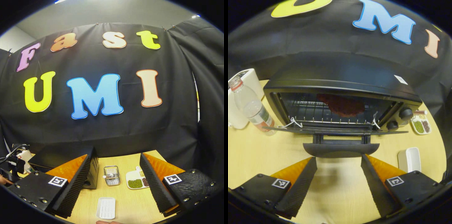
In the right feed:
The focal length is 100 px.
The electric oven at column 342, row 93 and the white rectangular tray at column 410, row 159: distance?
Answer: Approximately 34.1 cm
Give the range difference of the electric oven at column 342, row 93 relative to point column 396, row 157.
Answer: Approximately -12.0 cm
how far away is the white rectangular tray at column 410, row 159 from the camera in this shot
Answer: Approximately 24.2 cm
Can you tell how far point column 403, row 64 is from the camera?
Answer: Approximately 45.2 cm
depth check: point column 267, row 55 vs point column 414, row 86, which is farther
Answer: Point column 414, row 86
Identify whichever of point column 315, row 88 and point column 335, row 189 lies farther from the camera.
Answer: Point column 335, row 189
